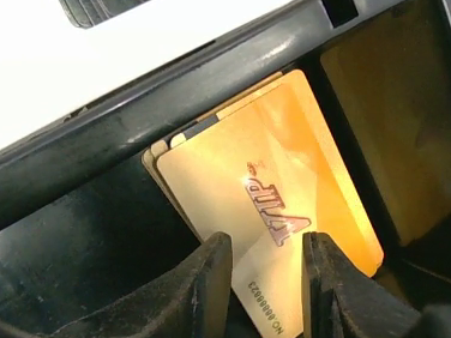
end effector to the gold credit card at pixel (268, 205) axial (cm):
2.0
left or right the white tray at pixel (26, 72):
left
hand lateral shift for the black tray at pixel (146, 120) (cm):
left by 1.7
